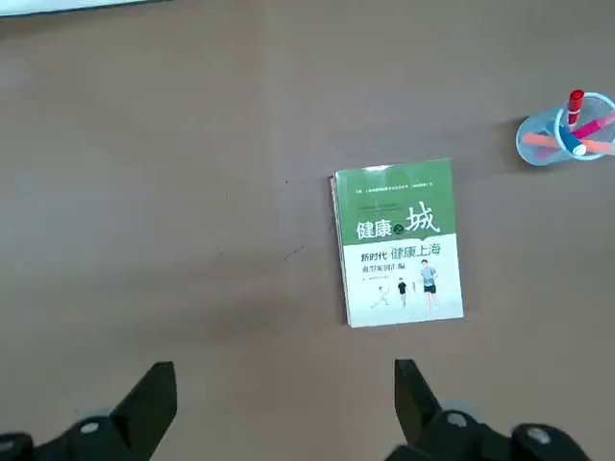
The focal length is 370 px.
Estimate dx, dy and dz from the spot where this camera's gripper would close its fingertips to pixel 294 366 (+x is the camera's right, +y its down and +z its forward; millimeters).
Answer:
(-15, 166, 455)

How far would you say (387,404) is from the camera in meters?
0.614

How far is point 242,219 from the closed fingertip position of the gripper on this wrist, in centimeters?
45.9

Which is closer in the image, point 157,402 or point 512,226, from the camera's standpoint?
point 157,402

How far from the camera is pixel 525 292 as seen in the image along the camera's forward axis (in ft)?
1.990

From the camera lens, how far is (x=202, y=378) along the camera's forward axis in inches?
24.04

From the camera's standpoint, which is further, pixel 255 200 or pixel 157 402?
pixel 255 200

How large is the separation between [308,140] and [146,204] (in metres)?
0.279

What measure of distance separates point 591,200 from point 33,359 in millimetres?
950

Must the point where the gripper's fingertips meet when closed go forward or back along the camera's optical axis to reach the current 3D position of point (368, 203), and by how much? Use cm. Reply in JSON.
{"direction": "forward", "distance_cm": 39.8}

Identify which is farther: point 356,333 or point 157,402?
point 356,333

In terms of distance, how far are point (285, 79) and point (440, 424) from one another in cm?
57.6

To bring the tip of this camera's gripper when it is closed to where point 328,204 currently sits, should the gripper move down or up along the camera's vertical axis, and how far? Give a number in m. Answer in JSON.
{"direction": "up", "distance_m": 0.100}

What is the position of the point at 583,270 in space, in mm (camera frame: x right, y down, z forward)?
(451, 63, 605)

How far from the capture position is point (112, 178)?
593 mm

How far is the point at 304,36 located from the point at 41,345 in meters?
0.656

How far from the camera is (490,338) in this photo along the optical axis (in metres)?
0.610

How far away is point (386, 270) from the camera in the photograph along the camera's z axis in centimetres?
56.2

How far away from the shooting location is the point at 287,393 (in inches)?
24.10

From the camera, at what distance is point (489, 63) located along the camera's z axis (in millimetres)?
587

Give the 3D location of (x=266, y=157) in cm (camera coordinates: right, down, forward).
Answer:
(-6.7, -11.8, 59.3)

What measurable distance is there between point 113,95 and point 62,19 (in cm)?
13.9

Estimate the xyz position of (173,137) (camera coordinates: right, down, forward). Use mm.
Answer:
(-215, -150, 590)

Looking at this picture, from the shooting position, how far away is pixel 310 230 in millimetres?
598

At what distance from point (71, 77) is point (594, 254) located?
2.915ft
